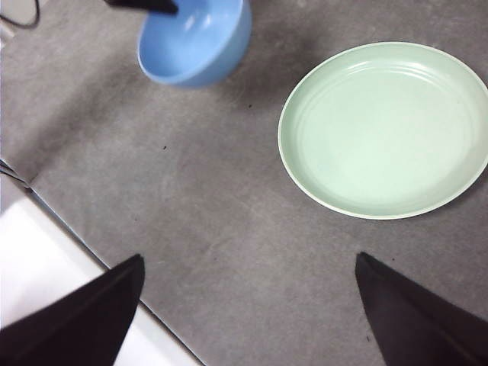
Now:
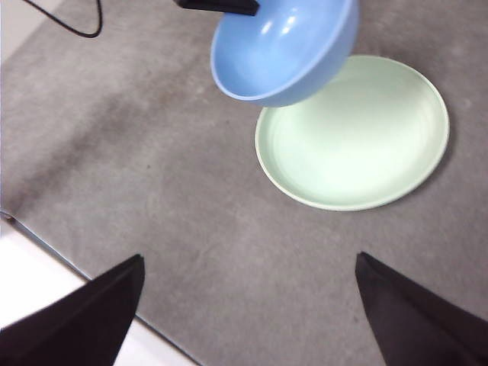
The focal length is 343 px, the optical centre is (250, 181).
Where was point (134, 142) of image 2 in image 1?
[152, 120]
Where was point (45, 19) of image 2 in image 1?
out of view
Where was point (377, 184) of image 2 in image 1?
[408, 192]
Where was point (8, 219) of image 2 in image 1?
[26, 189]
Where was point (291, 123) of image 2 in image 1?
[319, 114]
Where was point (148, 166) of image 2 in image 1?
[164, 147]
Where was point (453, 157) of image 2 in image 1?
out of view
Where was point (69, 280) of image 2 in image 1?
[79, 257]
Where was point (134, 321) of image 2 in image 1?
[139, 309]
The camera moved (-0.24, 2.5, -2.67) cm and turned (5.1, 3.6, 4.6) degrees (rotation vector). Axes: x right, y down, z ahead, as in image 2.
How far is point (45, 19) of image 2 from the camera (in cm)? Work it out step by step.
Same point in image 1: out of view, so can't triangulate
Depth ≈ 73.6 cm
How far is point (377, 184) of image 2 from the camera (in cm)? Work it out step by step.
Same point in image 1: (408, 192)
Lens distortion: small
Without the rotation = (408, 192) rotated by (-5.1, -3.6, -4.6) degrees = (385, 210)
Shift in y = 210 - 184 = 26 px
Pixels from centre = 210 - 181 = 29 px
Depth = (focal length * move down - pixels from centre * move ahead) / shift = (343 * 2.5 - 29 * (-2.67)) / 26 = (857.5 - (-77.43)) / 26 = 934.93 / 26 = 36.0 cm
